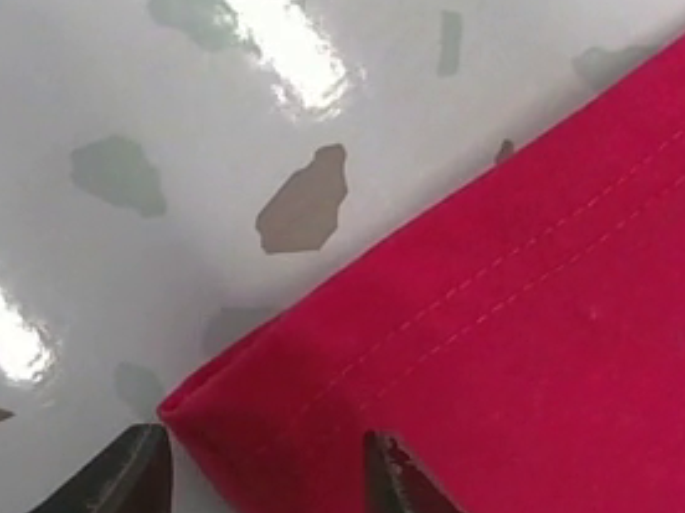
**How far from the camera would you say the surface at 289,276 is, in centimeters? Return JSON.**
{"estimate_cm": 16.1}

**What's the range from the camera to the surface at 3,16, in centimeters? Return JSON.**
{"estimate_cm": 15.5}

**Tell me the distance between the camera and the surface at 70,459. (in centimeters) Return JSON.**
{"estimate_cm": 15.8}

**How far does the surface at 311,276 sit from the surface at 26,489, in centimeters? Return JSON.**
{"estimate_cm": 5.9}

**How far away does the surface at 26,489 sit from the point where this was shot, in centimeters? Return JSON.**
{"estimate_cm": 15.8}

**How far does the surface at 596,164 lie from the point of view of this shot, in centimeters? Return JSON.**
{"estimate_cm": 16.2}

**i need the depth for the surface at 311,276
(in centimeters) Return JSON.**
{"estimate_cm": 16.1}

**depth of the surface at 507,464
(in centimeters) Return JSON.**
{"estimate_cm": 16.3}

